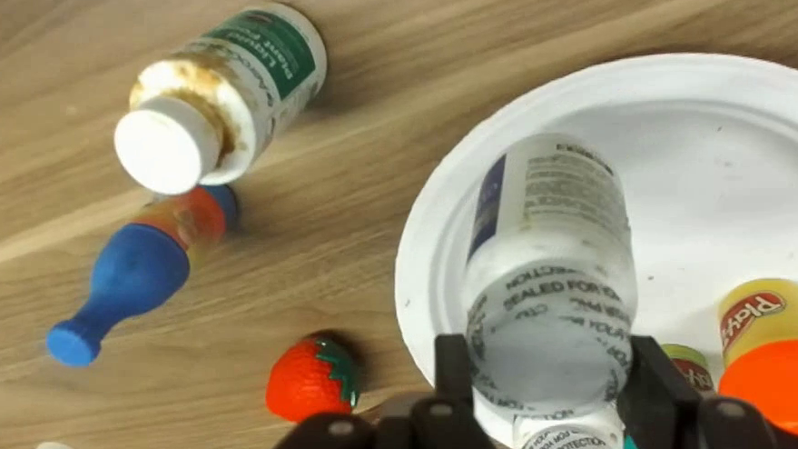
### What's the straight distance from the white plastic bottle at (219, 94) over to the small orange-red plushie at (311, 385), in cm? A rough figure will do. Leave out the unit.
17

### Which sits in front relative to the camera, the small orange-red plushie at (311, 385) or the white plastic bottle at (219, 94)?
white plastic bottle

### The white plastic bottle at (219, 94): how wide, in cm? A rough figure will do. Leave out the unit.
4

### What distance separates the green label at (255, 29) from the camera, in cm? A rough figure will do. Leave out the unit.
23

